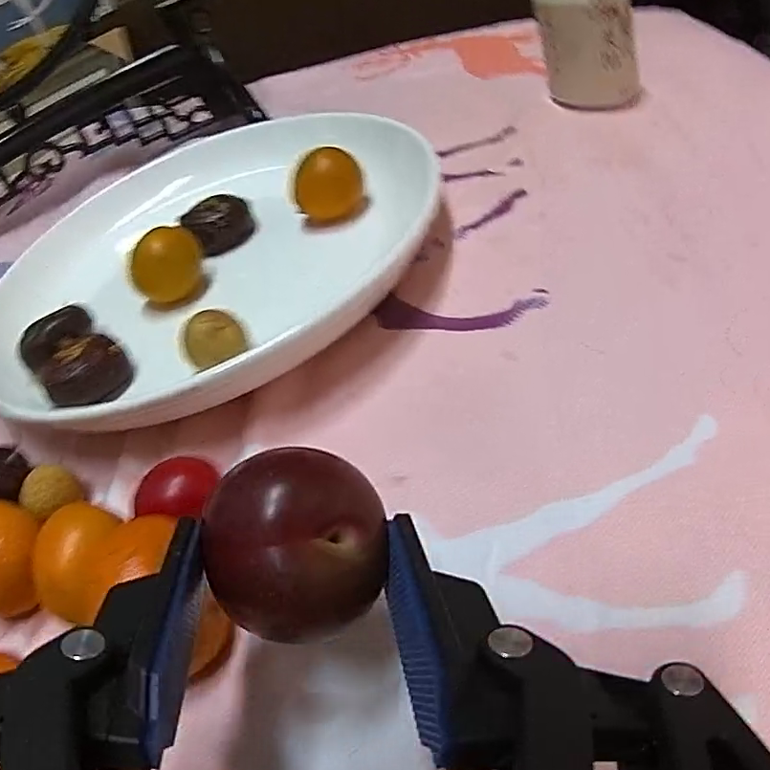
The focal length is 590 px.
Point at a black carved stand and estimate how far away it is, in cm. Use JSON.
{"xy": [182, 89], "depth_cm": 46.8}
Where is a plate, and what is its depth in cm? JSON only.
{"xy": [298, 283], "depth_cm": 26.4}
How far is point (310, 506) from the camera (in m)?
0.108
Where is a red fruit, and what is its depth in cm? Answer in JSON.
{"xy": [294, 525], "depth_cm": 10.7}
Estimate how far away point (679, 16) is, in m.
0.408
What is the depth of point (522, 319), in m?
0.208
